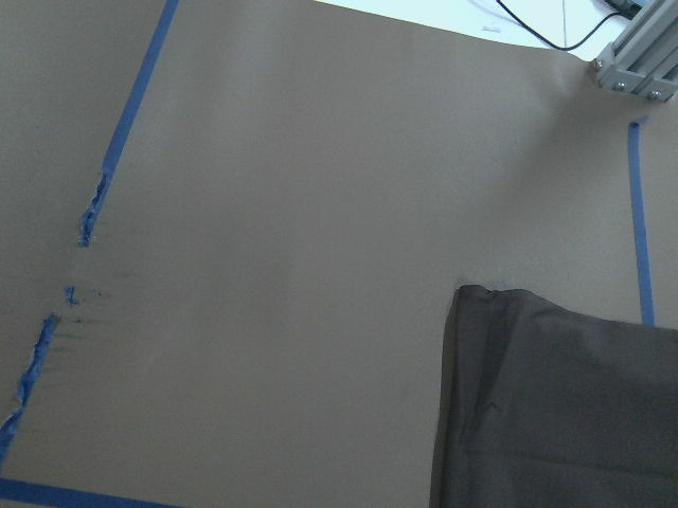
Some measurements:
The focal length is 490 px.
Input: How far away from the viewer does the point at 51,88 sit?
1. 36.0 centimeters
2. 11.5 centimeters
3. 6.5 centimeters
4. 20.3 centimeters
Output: 1. 36.0 centimeters
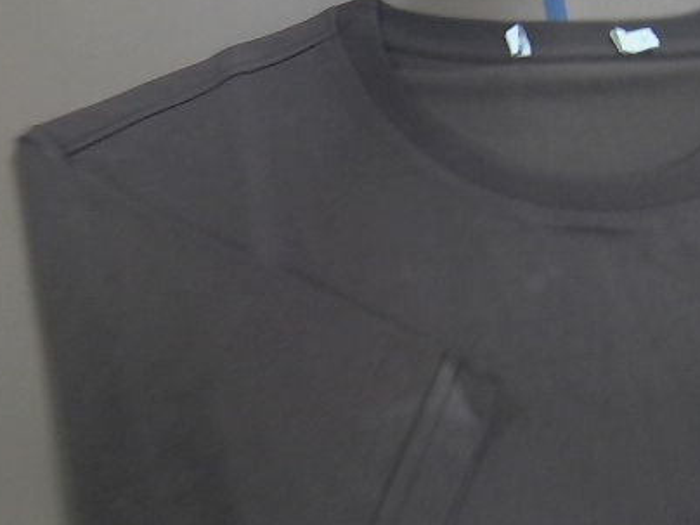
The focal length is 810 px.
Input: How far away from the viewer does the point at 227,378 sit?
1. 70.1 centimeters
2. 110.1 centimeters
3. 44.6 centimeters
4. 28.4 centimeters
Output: 4. 28.4 centimeters
